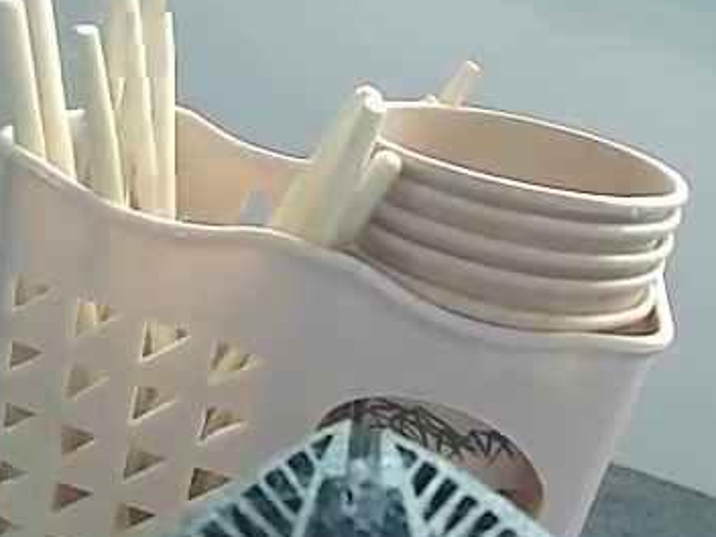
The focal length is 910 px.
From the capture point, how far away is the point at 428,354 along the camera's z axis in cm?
18.1

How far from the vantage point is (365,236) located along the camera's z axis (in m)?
0.180

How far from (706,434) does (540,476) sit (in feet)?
0.992

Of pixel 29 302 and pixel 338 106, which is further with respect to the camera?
pixel 338 106

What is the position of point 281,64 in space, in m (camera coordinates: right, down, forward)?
(-0.038, -0.103, 0.468)

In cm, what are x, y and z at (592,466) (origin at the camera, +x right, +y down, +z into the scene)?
(4.8, 4.1, 18.5)

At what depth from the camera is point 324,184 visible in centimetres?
17.5

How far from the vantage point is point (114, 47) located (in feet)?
0.748

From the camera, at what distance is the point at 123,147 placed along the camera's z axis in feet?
0.776

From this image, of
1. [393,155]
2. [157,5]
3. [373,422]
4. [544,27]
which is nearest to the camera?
[393,155]

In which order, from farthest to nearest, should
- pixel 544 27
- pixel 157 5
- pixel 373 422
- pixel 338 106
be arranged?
pixel 338 106 → pixel 544 27 → pixel 157 5 → pixel 373 422

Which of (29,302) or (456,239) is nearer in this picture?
(456,239)

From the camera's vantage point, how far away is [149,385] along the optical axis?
0.199 m

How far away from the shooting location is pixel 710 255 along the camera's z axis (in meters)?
0.429

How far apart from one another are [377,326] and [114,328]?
5.7cm

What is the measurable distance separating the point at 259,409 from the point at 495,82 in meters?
0.285

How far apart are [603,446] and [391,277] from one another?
0.184ft

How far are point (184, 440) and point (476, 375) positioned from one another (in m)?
0.067

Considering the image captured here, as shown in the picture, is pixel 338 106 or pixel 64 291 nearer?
pixel 64 291

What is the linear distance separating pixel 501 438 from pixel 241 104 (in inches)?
13.06

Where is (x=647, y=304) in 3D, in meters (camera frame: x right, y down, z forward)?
(0.059, 0.007, 0.184)

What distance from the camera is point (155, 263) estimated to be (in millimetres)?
189

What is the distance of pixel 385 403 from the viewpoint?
0.188 m
